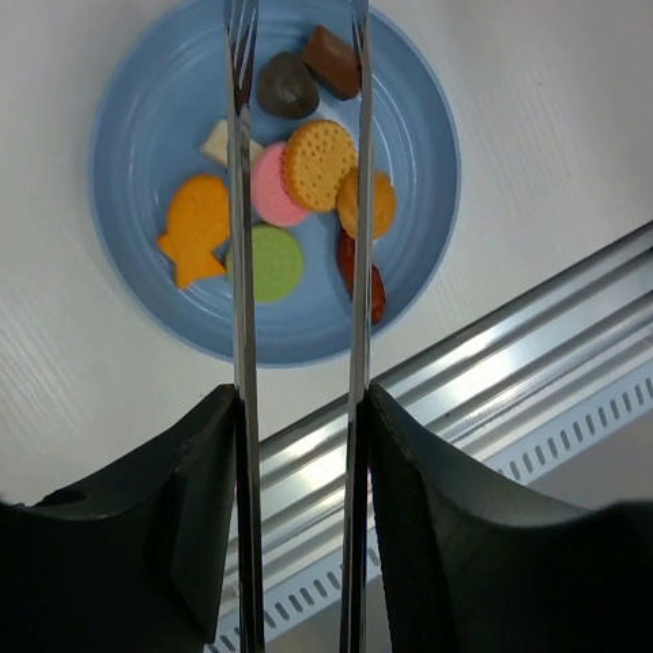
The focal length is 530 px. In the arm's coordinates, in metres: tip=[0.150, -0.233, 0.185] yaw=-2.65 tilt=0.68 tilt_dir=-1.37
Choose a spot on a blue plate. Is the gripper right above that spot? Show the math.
Blue plate: at (162, 105)
Where the gripper would land: (238, 299)
Offset right in the picture: about -0.036 m
Offset up in the picture: about 0.104 m
Picture right, in the arm's axes = (cos(yaw), sin(yaw)) = (cos(-2.65), sin(-2.65)) = (-0.882, -0.472)
Picture up, in the arm's axes = (-sin(yaw), cos(yaw)) = (0.472, -0.882)
Move = offset right * picture right + offset up * picture up = -0.036 * (-0.882, -0.472) + 0.104 * (0.472, -0.882) = (0.081, -0.075) m
New position = tip + move = (0.150, -0.233) + (0.081, -0.075) = (0.231, -0.308) m
Distance to move = sqrt(0.081^2 + (-0.075)^2) = 0.110 m
Lined up (within 0.02 m)? 0.110 >= 0.02, so no
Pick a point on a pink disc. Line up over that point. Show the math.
Pink disc: at (278, 210)
Where the gripper would land: (238, 299)
Offset right in the picture: about 0.022 m
Offset up in the picture: about 0.050 m
Picture right, in the arm's axes = (cos(yaw), sin(yaw)) = (cos(-2.65), sin(-2.65)) = (-0.882, -0.472)
Picture up, in the arm's axes = (-sin(yaw), cos(yaw)) = (0.472, -0.882)
Move = offset right * picture right + offset up * picture up = 0.022 * (-0.882, -0.472) + 0.050 * (0.472, -0.882) = (0.004, -0.054) m
New position = tip + move = (0.150, -0.233) + (0.004, -0.054) = (0.154, -0.287) m
Distance to move = sqrt(0.004^2 + (-0.054)^2) = 0.054 m
Lined up before moving (within 0.02 m)? 0.054 >= 0.02, so no
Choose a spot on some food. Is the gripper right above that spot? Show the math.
Food: at (320, 155)
Where the gripper would land: (238, 299)
Offset right in the picture: about 0.044 m
Offset up in the picture: about 0.078 m
Picture right, in the arm's axes = (cos(yaw), sin(yaw)) = (cos(-2.65), sin(-2.65)) = (-0.882, -0.472)
Picture up, in the arm's axes = (-sin(yaw), cos(yaw)) = (0.472, -0.882)
Move = offset right * picture right + offset up * picture up = 0.044 * (-0.882, -0.472) + 0.078 * (0.472, -0.882) = (-0.002, -0.090) m
New position = tip + move = (0.150, -0.233) + (-0.002, -0.090) = (0.148, -0.323) m
Distance to move = sqrt((-0.002)^2 + (-0.090)^2) = 0.090 m
Lined up (within 0.02 m)? 0.090 >= 0.02, so no
